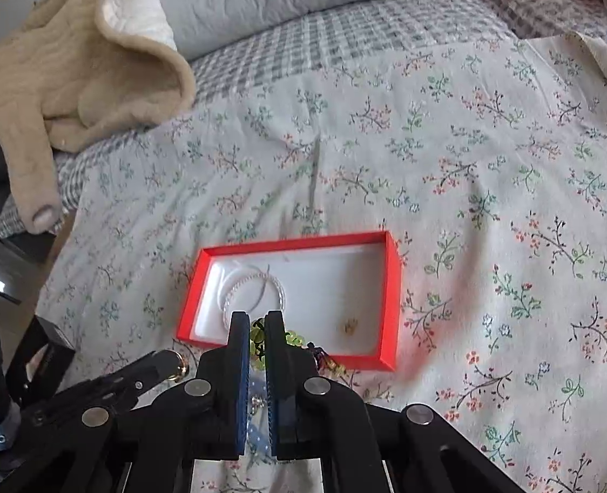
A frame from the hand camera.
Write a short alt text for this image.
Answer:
A black robot gripper at the edge of a red and white box containing beaded jewellery on a flower-patterned cloth.
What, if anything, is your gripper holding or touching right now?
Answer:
It seems to have some beaded jewellery with green and dark beads at its fingertips, though it's hard to tell whether it is gripped.
From where this photo was taken, how far away is the surface at (x=370, y=323)? Answer in m. Round it. Just the number.
Answer:
0.23
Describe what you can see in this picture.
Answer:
A black two-fingered gripper reaches over a floral cloth towards a red-rimmed box with a white inside that holds a beaded ring-shaped item, with a beige fuzzy garment and checked bedding behind.
Measured from the camera, is the surface at (x=292, y=59) farther than the spot @ (x=68, y=56)?
Answer:
Nope
